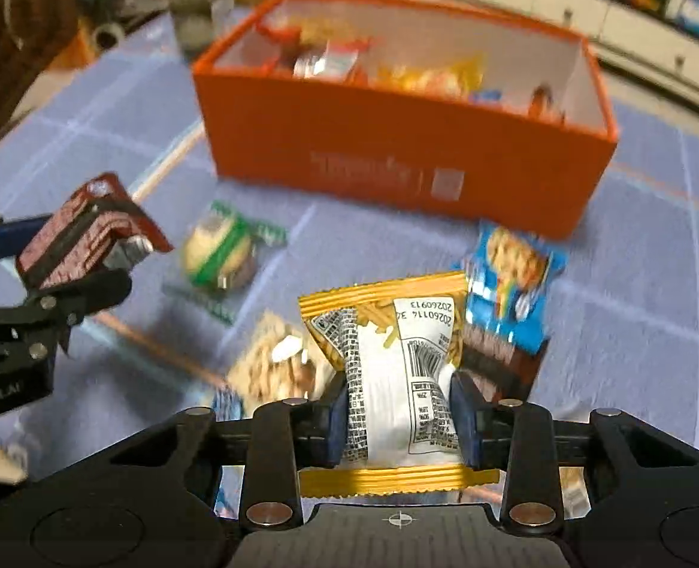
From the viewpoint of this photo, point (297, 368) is 9.4 inches away.
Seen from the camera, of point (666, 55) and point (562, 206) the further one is point (666, 55).
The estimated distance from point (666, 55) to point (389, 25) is 50.1 inches.
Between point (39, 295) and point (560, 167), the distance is 11.5 inches.
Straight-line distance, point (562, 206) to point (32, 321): 12.2 inches.
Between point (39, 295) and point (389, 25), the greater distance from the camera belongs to point (389, 25).
